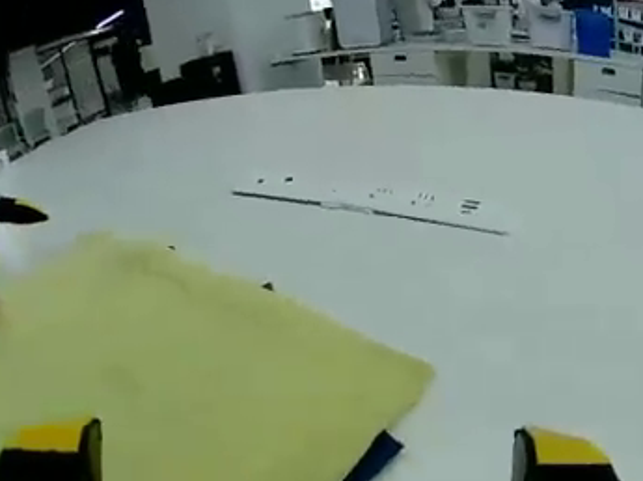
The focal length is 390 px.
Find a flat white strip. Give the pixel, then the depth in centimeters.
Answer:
(377,204), 35.4 centimeters

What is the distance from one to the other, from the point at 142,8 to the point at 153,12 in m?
0.220

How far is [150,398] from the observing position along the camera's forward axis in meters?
0.189

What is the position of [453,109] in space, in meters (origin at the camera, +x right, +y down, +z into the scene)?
(0.234, -0.230, 0.636)

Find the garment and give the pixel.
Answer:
(185, 403)

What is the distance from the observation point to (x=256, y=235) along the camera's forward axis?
0.340 metres

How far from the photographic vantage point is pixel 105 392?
19.3cm

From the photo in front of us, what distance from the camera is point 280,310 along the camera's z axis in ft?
0.788

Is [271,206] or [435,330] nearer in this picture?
[435,330]

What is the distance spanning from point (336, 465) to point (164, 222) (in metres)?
0.326

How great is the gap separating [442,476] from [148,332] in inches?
7.77

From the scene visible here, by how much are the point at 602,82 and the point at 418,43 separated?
41.74 inches

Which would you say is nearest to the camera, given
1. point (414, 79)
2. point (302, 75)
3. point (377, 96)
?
point (377, 96)

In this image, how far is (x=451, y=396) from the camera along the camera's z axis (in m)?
0.172

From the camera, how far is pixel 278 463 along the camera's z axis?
14.8 centimetres

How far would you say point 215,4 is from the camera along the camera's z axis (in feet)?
7.477

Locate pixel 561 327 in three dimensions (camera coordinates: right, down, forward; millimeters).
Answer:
(139, 49, 192)

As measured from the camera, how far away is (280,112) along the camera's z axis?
30.68 inches

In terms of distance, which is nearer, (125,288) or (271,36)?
(125,288)
